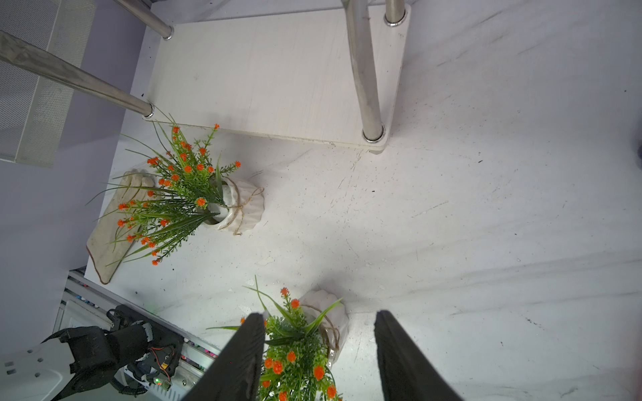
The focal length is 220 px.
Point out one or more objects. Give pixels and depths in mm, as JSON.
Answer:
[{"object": "glove", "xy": [111, 236], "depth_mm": 532}]

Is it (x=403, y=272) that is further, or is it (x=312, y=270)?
(x=312, y=270)

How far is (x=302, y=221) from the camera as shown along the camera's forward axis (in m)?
0.40

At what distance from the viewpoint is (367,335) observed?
341 mm

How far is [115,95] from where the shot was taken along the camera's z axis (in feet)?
1.33

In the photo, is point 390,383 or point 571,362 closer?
point 390,383

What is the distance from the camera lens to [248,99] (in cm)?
38.7

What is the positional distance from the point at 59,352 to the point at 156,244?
0.23 meters

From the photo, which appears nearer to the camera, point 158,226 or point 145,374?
point 158,226

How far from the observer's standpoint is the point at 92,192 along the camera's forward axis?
1.944 ft

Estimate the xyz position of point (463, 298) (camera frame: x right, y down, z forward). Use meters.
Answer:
(0.202, 0.132, 0.308)

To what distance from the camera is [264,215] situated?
42.3 centimetres

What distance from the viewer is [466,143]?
33.1cm

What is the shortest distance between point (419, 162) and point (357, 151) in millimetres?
98

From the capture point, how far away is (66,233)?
56.8 centimetres

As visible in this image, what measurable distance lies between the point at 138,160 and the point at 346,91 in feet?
1.75

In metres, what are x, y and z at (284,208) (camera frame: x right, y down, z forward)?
(-0.059, 0.021, 0.412)

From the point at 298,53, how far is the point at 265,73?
0.210 ft
